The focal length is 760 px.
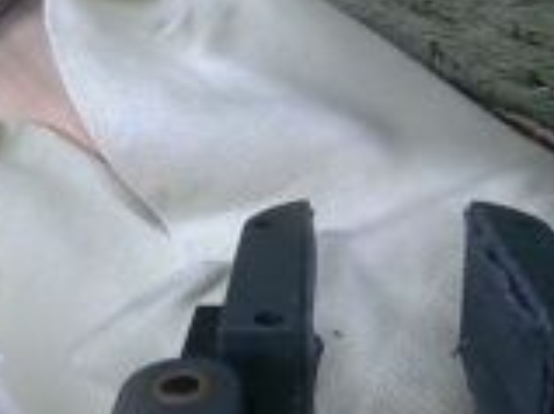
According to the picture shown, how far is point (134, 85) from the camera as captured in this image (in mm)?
199

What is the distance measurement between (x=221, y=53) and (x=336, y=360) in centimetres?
10.6

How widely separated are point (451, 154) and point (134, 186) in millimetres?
79

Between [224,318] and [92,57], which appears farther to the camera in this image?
[92,57]

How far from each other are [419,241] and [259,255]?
5.4 centimetres

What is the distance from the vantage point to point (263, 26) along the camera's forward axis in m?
0.20

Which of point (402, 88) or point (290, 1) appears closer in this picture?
point (402, 88)

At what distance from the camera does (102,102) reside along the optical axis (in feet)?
0.65

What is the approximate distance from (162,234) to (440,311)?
8.6 cm

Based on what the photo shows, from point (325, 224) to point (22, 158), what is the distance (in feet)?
0.35

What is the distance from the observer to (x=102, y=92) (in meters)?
0.20

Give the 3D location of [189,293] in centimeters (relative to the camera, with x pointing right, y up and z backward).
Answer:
(-1.9, -1.9, -16.7)

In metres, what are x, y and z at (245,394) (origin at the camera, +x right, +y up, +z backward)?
(-0.003, -0.018, -0.072)

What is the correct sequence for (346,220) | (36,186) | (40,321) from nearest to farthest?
(346,220)
(40,321)
(36,186)

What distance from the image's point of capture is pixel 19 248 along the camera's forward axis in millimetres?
205

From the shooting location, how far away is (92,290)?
0.19m

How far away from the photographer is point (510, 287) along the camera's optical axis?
8.2 centimetres

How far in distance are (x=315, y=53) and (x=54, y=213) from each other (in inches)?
3.22

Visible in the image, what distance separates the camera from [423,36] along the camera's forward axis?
17.0 centimetres

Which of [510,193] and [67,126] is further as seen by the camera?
[67,126]

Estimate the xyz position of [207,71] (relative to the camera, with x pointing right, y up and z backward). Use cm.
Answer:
(-1.8, 3.5, -20.0)

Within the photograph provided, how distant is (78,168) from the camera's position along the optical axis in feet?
0.70

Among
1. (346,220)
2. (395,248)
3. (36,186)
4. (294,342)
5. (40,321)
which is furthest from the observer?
(36,186)
